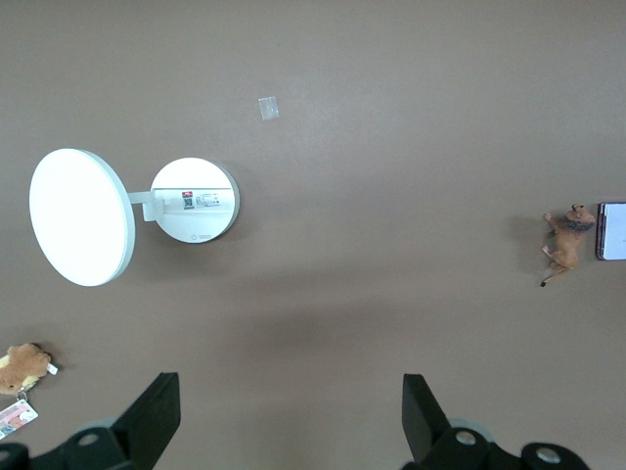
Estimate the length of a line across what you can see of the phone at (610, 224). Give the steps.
Real span ≈ 8.8 cm
Edge pixels: (610, 202), (610, 260)
Apparent span = 260 − 202 = 58 px
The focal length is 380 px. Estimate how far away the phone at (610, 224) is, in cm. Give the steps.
Depth = focal length × real span ÷ apparent span = 380 × 8.8 ÷ 58 = 57.7 cm
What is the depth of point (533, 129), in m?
0.543
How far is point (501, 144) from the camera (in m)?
0.546
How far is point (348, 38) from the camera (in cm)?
52.2
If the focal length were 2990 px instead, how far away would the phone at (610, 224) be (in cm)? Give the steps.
Depth = focal length × real span ÷ apparent span = 2990 × 8.8 ÷ 58 = 453.7 cm
